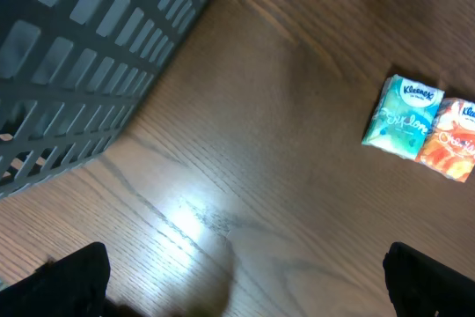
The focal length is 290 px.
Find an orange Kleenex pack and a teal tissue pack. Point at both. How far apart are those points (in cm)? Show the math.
Orange Kleenex pack: pixel (465, 123), depth ≈ 27.8 cm
Teal tissue pack: pixel (397, 133), depth ≈ 28.4 cm
Offset in the image plane ≈ 6.6 cm
Depth offset = 28.4 − 27.8 = 0.6 cm
Total distance = √(offset in the image plane² + depth offset²) = √(6.6² + 0.6²) = 6.6 cm
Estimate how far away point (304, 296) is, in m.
0.340
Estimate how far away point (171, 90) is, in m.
0.325
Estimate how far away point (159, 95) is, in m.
0.327
